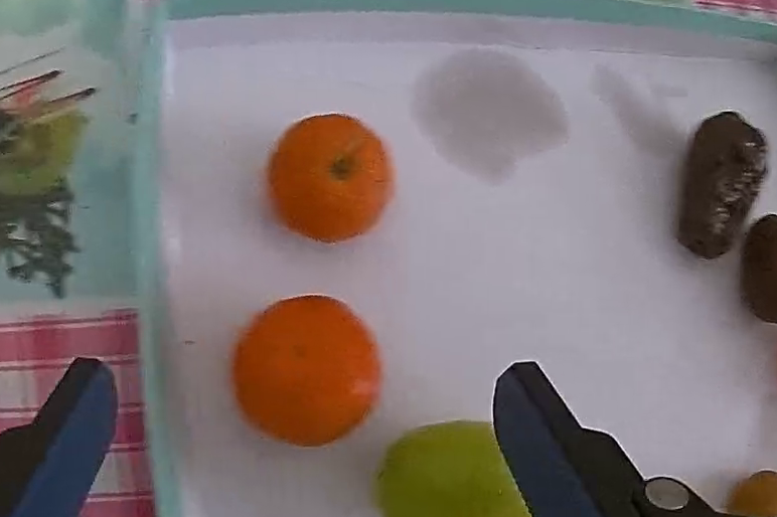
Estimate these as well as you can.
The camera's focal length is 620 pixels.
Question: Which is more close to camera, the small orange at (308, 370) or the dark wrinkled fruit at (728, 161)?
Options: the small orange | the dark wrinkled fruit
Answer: the small orange

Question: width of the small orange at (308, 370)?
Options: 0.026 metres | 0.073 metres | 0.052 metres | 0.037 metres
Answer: 0.037 metres

